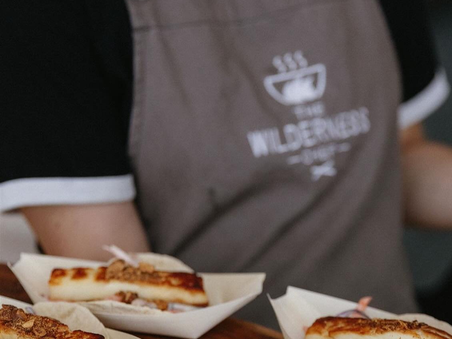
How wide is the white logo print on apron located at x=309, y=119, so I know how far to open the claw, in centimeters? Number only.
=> 10.4
